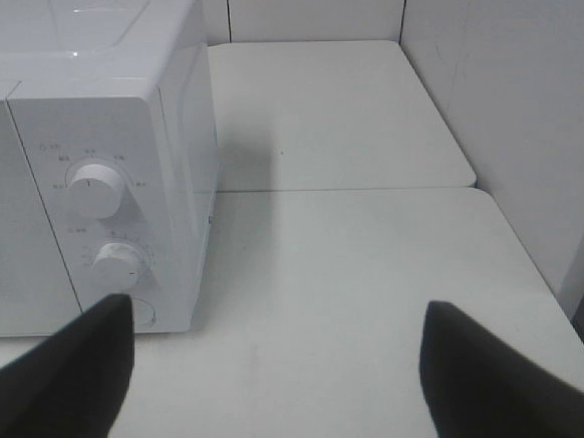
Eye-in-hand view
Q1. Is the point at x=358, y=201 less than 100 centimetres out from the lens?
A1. yes

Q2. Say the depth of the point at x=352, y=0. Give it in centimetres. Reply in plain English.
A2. The point at x=352, y=0 sits 99.1 centimetres from the camera.

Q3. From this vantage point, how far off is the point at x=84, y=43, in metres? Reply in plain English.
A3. The estimated depth of the point at x=84, y=43 from the camera is 0.398 metres.

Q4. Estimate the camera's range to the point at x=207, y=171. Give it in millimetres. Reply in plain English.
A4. From the viewpoint of this photo, the point at x=207, y=171 is 554 millimetres away.

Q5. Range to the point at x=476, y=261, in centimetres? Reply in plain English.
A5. The point at x=476, y=261 is at a depth of 55.7 centimetres.

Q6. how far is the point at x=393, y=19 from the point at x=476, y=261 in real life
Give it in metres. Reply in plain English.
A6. The segment joining the point at x=476, y=261 and the point at x=393, y=19 has a length of 0.645 metres.

